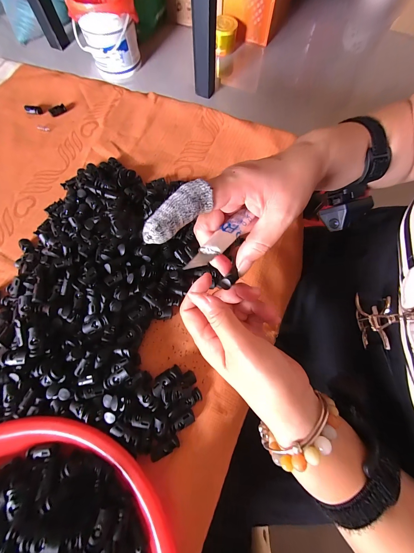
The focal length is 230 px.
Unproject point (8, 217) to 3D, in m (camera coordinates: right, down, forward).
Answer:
(-0.272, -0.081, 0.313)

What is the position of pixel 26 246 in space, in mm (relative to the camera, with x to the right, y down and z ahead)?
(-228, -38, 289)

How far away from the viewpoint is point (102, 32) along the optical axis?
0.981m

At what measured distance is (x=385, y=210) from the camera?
310 millimetres

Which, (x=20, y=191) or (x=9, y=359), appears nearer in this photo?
(x=9, y=359)

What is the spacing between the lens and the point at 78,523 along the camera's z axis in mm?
178

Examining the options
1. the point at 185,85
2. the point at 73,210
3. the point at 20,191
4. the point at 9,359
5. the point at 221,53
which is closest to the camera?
the point at 9,359

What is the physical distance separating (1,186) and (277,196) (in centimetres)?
38.8

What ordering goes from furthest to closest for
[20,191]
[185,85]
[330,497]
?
[185,85]
[20,191]
[330,497]

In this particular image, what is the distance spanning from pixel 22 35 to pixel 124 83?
57.5 centimetres

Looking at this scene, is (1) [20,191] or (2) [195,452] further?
(1) [20,191]

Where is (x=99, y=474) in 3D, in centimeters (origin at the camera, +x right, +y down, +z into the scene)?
(-9.1, 16.8, 19.4)

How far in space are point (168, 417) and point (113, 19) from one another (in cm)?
145.8

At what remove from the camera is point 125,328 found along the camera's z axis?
0.242 metres

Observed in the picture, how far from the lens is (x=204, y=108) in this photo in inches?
14.77

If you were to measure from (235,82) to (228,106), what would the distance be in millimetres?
126

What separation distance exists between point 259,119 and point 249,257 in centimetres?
190.4

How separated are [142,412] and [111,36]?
4.767 feet

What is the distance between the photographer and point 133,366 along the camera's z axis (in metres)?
0.232

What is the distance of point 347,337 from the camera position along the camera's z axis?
25.4cm

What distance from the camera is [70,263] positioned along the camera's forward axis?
254 millimetres

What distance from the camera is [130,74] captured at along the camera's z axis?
1.174m

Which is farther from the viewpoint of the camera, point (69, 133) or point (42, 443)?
point (69, 133)
